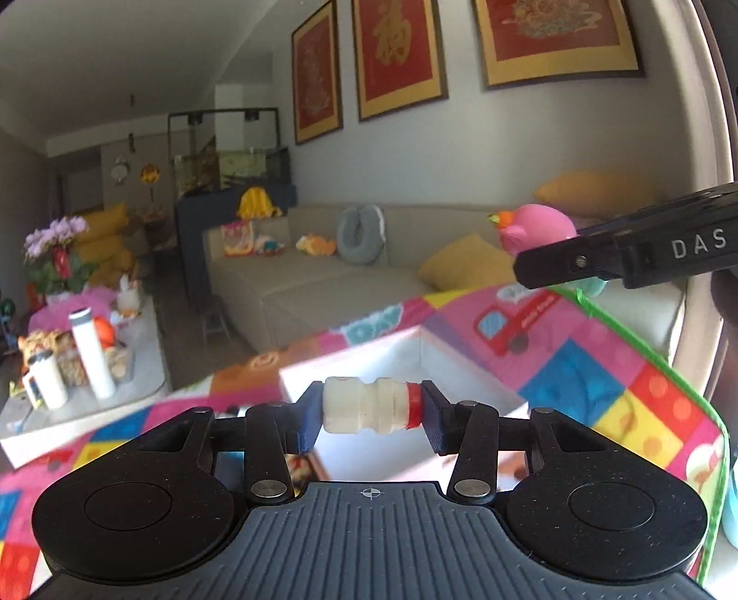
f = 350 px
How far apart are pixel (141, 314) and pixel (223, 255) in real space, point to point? 0.97 metres
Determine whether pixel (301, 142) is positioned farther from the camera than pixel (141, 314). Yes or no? yes
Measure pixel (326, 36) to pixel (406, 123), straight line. 1.08 metres
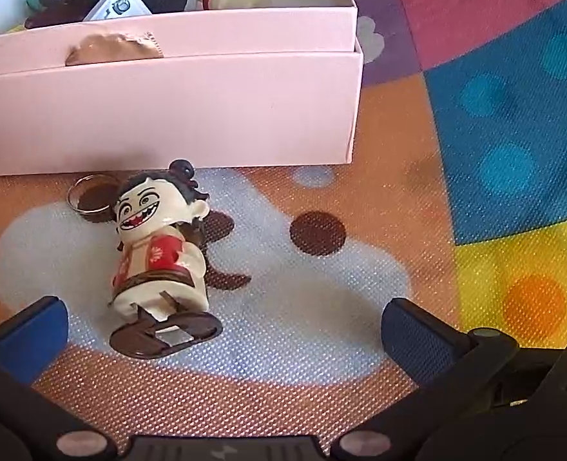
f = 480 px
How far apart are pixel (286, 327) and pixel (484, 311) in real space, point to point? 0.07 metres
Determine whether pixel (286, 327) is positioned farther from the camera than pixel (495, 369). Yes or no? yes
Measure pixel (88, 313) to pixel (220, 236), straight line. 0.06 metres
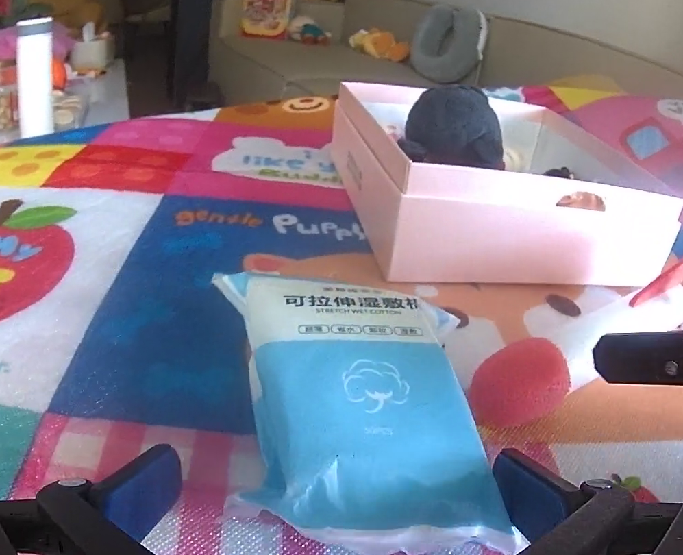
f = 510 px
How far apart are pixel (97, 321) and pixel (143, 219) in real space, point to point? 0.10 metres
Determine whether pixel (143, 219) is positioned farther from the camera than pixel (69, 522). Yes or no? yes
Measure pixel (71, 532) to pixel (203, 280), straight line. 0.18 metres
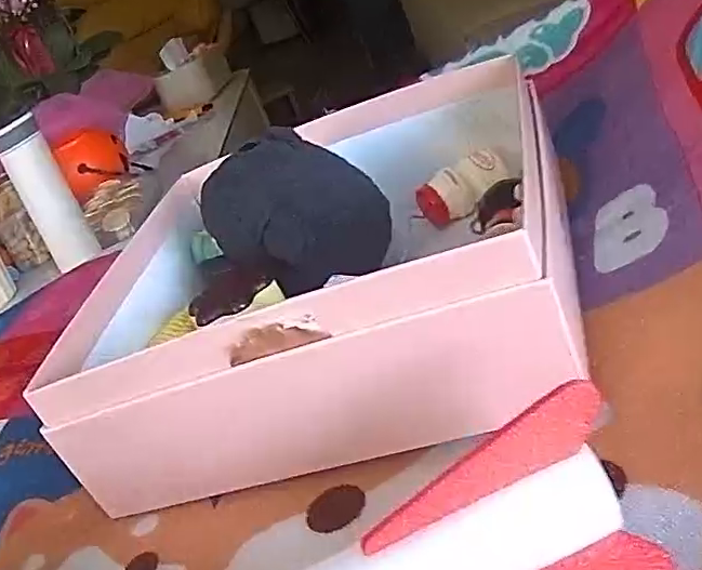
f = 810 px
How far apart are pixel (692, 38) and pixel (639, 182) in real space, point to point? 0.07 metres
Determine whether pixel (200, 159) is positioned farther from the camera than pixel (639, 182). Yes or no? yes
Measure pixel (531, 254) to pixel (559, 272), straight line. 0.03 metres
